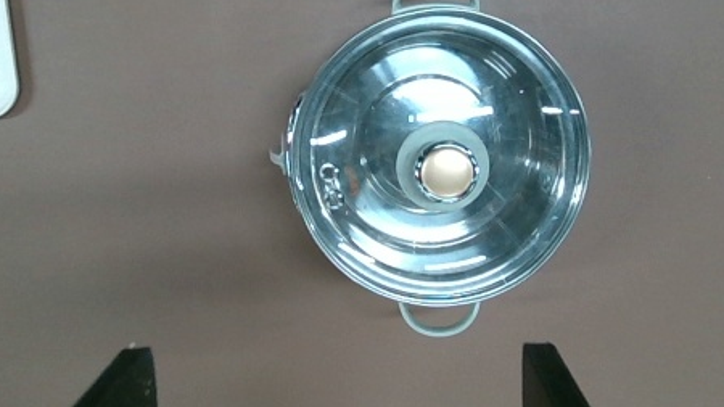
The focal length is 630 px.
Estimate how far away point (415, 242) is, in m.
0.57
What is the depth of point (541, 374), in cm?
13.1
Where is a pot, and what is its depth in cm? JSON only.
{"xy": [435, 152], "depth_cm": 44.8}
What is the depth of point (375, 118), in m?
0.59
